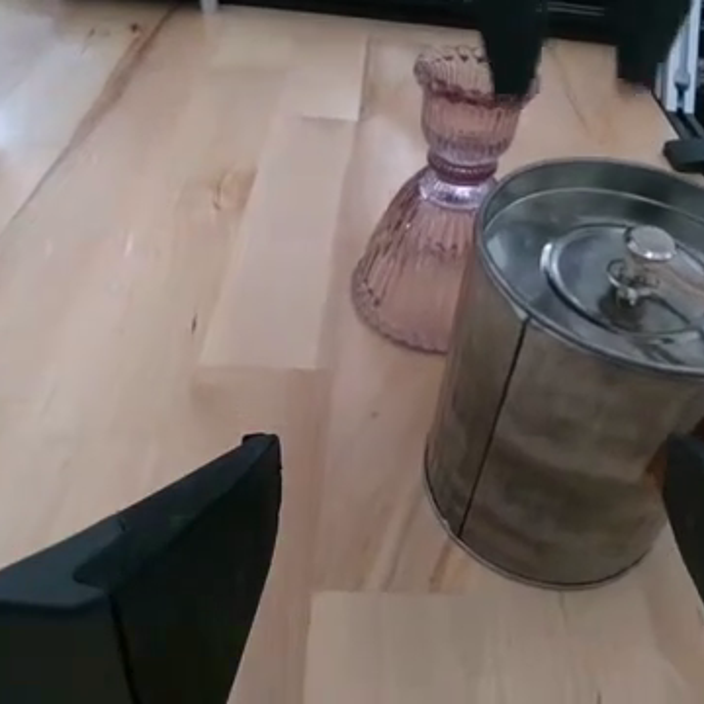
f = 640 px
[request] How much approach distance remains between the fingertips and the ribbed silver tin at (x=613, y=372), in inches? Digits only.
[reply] 0.6
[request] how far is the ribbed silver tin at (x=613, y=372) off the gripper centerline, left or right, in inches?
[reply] 1.0 right
